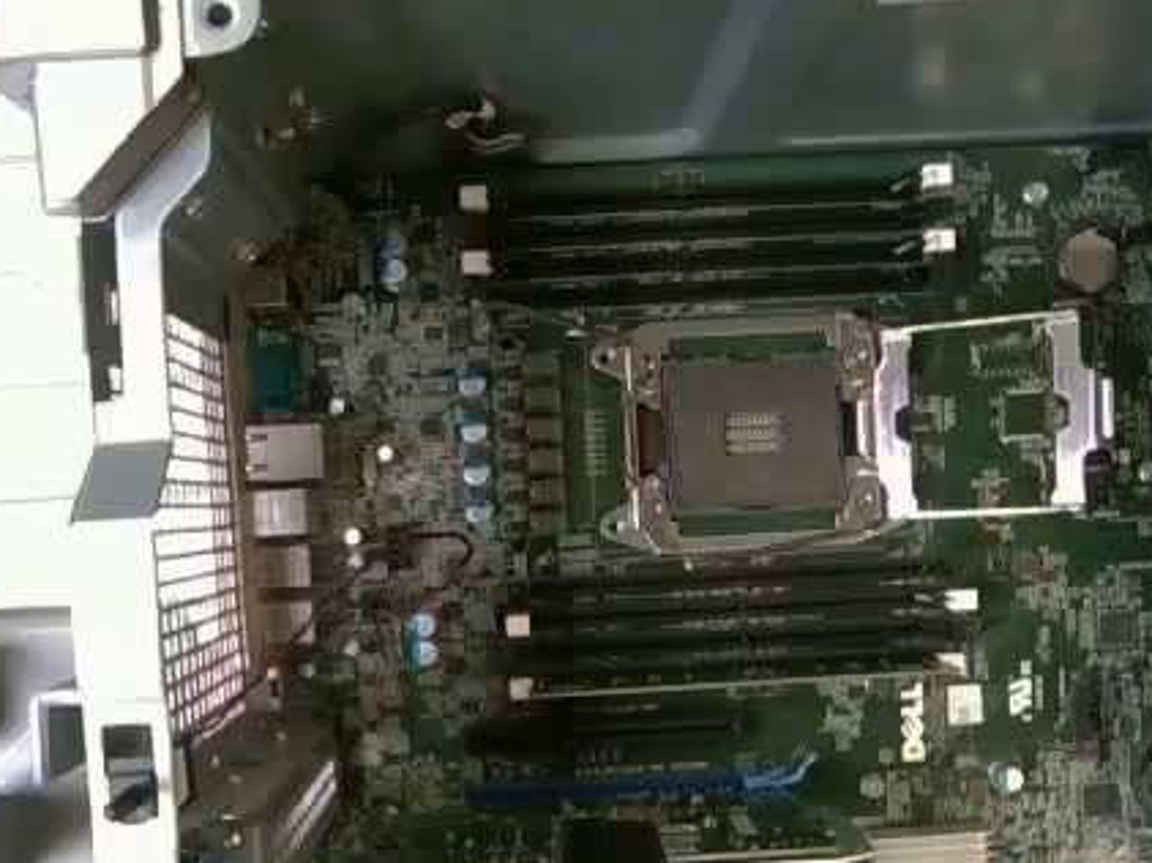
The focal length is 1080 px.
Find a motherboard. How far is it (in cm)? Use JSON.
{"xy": [722, 501], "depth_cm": 35.5}
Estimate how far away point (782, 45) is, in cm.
27.0
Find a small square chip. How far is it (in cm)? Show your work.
Location: (757, 435)
Opposite edges: (671, 438), (842, 430)
Size in pixels = √((842 − 671)² + (438 − 430)²) = 171 px
Actual size ≈ 5.7 cm
Depth = focal length × actual size / size in pixels = 1080 × 5.7 / 171 = 36.0 cm
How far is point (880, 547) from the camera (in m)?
0.36
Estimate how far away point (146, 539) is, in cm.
20.6
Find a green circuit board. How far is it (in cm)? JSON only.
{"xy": [1030, 736], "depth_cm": 36.1}
